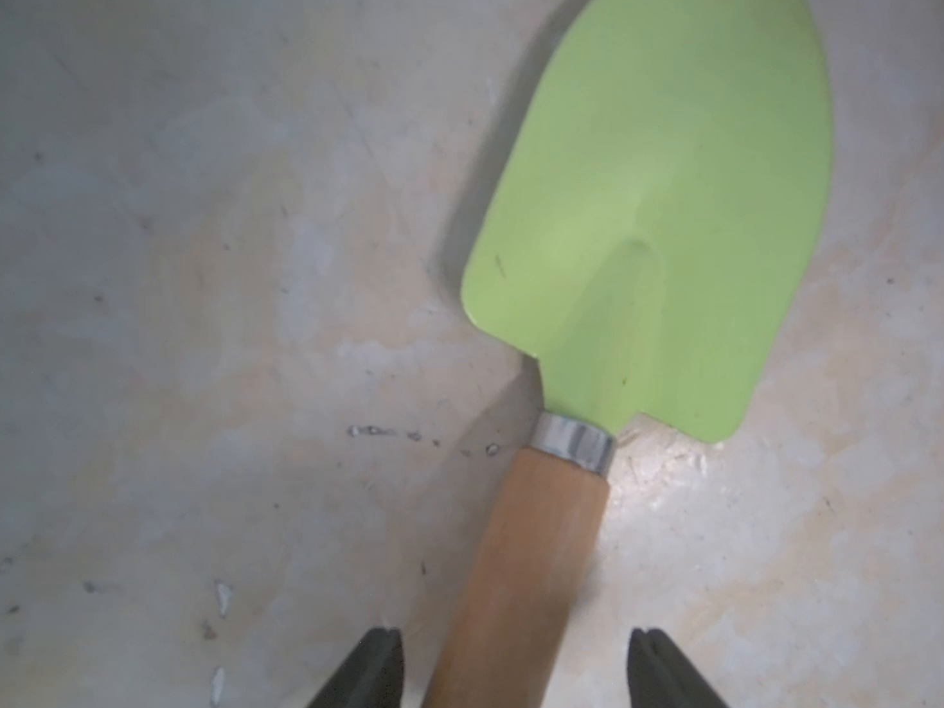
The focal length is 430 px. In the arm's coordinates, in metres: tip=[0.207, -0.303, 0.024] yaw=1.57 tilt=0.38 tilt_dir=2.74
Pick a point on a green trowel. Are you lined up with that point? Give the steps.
Green trowel: pixel (653, 221)
Where the gripper would land: (503, 640)
Gap right in the image ≈ 0.034 m
Gap up in the image ≈ 0.085 m
Image right, in the arm's axes = (cos(yaw), sin(yaw)) = (cos(1.57), sin(1.57)) = (0.001, 1.000)
Image up, in the arm's axes = (-sin(yaw), cos(yaw)) = (-1.000, 0.001)
Move = gap right · image right + gap up · image up = 0.034 · (0.001, 1.000) + 0.085 · (-1.000, 0.001) = (-0.085, 0.034) m
New position = tip + move = (0.207, -0.303) + (-0.085, 0.034) = (0.122, -0.269) m
Length of the move = √((-0.085)² + 0.034²) = 0.092 m
Lined up (within 0.02 m)? 0.092 ≥ 0.02, so no
